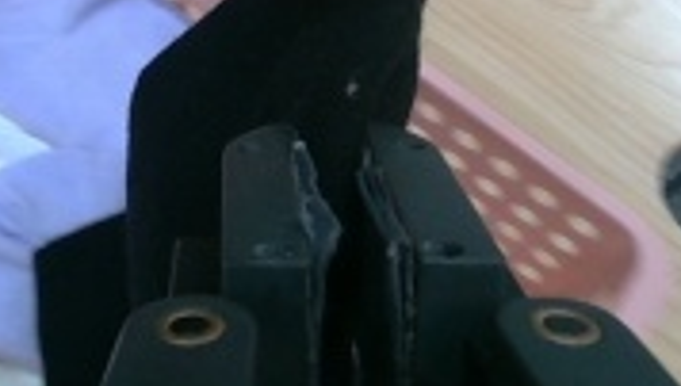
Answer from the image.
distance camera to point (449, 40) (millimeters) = 369
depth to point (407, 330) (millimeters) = 80
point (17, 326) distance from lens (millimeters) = 284
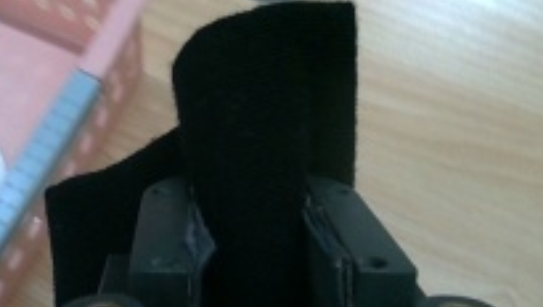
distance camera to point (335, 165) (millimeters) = 124
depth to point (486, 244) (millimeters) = 280
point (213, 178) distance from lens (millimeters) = 94
